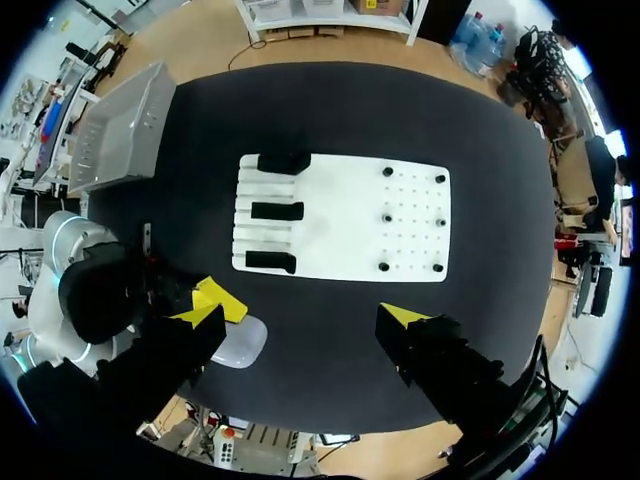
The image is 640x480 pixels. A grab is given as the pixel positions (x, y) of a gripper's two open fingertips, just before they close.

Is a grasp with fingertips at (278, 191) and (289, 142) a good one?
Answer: Yes

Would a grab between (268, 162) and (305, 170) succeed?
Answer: No

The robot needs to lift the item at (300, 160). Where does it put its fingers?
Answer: [[284, 184], [288, 149]]

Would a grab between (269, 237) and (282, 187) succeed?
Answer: Yes

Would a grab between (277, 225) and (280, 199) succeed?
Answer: Yes

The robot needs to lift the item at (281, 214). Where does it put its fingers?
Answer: [[279, 228], [281, 195]]

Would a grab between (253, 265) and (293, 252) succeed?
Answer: No

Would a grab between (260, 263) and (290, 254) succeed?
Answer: No

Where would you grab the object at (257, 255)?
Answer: [[274, 274], [275, 242]]

